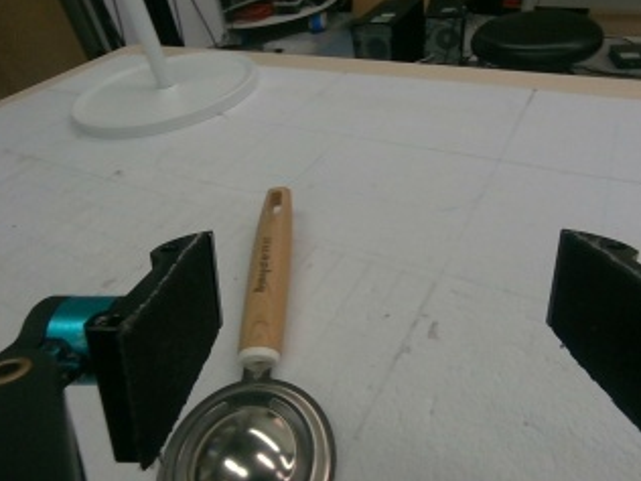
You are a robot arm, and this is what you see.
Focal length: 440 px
[INFO] nearer the camera, the spoon located at (270, 270) or pixel (9, 134): spoon located at (270, 270)
[INFO] measured depth of pixel (345, 224) (cm): 29.1
[INFO] Distance (the spoon located at (270, 270), pixel (9, 134)) (cm): 42.5
[INFO] nearer the camera, pixel (236, 88) or pixel (181, 183): pixel (181, 183)
[INFO] pixel (138, 350) camera distance (cm): 6.8
[INFO] camera depth of pixel (485, 128) (cm): 35.7
[INFO] d(pixel (345, 224), pixel (485, 128)) (cm): 15.9
[INFO] depth to pixel (538, 155) (cm): 31.8
